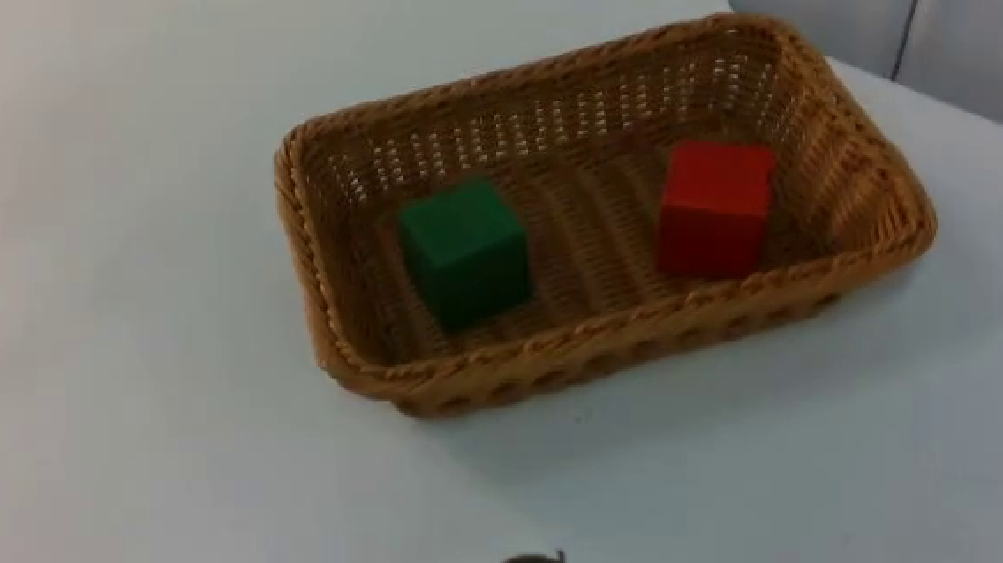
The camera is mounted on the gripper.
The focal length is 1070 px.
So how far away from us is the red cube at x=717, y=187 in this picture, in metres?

approximately 0.522 metres

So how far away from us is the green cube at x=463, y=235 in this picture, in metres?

approximately 0.514 metres

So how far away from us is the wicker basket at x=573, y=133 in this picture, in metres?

approximately 0.606 metres

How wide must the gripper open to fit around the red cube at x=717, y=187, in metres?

approximately 0.049 metres

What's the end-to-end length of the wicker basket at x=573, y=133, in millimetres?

approximately 290 millimetres

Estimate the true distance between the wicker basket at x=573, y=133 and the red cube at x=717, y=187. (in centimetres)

approximately 11.2 centimetres

